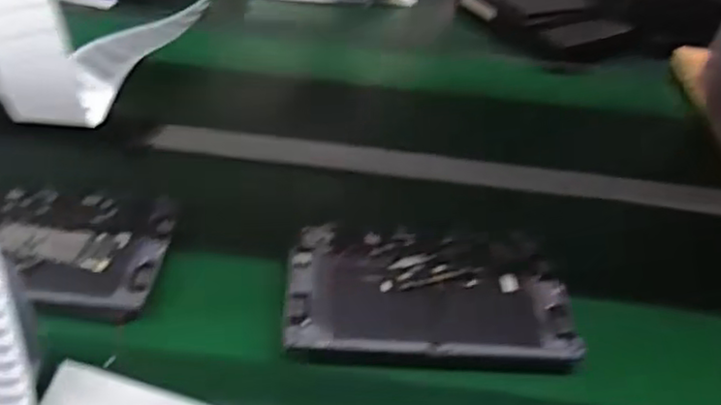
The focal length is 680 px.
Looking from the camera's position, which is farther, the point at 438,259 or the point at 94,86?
the point at 438,259

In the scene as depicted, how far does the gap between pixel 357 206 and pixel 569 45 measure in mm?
418

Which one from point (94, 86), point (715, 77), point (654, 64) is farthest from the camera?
point (654, 64)

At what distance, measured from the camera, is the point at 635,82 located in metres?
1.022

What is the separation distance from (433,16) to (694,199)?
53.1 cm

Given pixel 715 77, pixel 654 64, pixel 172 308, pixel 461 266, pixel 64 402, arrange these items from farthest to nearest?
pixel 654 64 → pixel 715 77 → pixel 461 266 → pixel 172 308 → pixel 64 402

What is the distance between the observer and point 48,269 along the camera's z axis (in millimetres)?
612

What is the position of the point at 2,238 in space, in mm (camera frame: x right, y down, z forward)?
(-336, 34, 628)

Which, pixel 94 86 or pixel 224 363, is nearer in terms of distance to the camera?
pixel 94 86

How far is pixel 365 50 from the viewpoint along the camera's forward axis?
1227mm

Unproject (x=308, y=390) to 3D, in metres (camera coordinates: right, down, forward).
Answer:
(-0.040, 0.146, 0.525)

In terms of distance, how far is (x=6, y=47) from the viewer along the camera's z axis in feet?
1.010

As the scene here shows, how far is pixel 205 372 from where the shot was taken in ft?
1.747

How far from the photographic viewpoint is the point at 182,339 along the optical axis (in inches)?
21.78

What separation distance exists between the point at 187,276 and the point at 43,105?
0.983 ft

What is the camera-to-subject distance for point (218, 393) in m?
0.521

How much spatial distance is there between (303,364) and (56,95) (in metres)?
0.296

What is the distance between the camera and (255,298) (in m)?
0.585

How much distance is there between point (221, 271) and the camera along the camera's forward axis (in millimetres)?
614

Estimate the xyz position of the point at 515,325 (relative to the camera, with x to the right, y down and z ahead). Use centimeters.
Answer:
(13.5, 10.7, 59.5)

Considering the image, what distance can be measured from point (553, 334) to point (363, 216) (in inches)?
18.68

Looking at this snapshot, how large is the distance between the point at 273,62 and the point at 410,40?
252 millimetres
